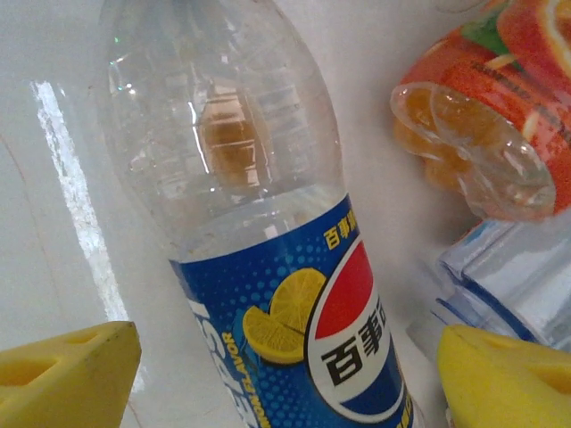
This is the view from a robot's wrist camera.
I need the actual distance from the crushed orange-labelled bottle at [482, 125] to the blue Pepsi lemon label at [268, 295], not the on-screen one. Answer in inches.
Around 2.8 in, point to point.

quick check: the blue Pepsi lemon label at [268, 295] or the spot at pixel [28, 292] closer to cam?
It looks like the blue Pepsi lemon label at [268, 295] is nearer.

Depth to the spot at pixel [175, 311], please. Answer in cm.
The camera is 13.9 cm from the spot at pixel [175, 311].

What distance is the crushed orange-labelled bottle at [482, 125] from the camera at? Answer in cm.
About 9.2 cm from the camera.

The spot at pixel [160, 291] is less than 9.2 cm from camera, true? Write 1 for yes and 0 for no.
0

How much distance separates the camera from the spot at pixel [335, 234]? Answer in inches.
The camera is 3.6 in from the spot at pixel [335, 234].

